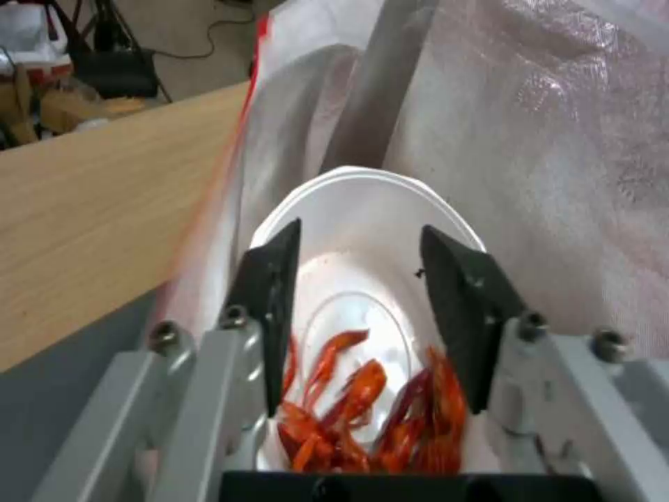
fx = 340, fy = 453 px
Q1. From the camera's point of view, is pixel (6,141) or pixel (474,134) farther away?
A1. pixel (6,141)

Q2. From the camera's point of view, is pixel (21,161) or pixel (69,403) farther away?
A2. pixel (21,161)

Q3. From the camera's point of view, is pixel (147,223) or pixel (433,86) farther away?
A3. pixel (147,223)

